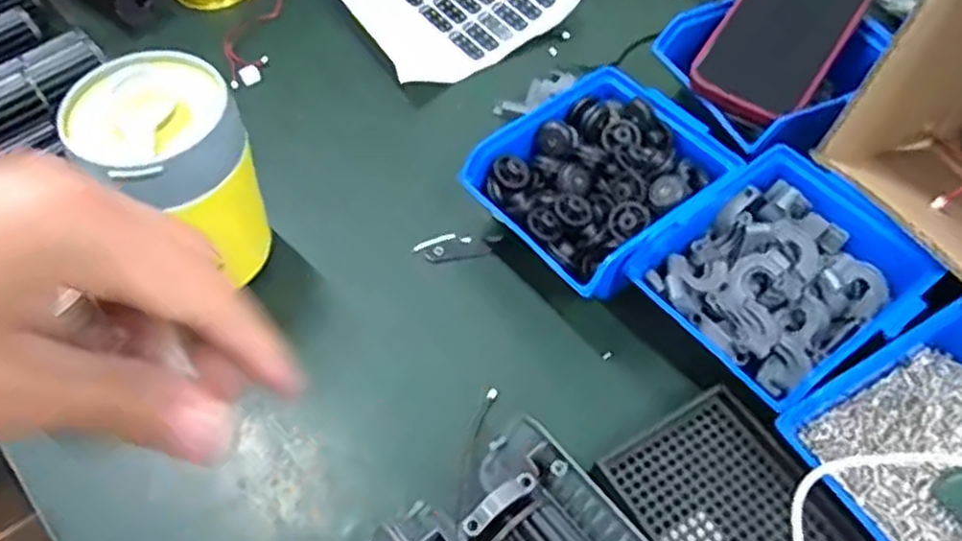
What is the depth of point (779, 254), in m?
0.40
